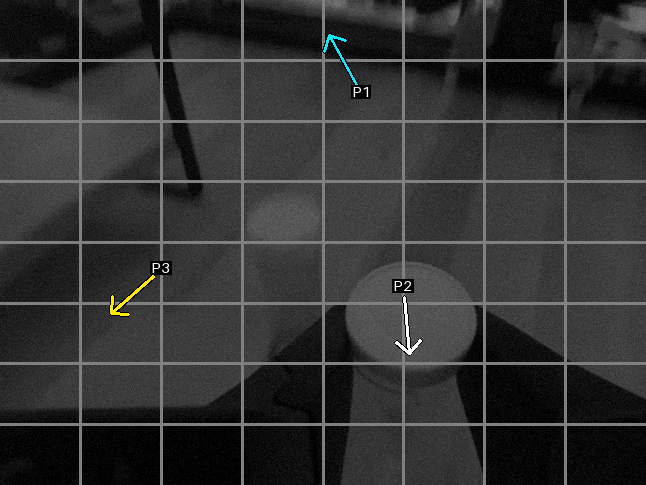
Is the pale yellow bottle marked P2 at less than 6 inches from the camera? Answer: Yes.
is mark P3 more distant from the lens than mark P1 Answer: No.
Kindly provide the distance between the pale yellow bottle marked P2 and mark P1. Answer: 16.4 inches.
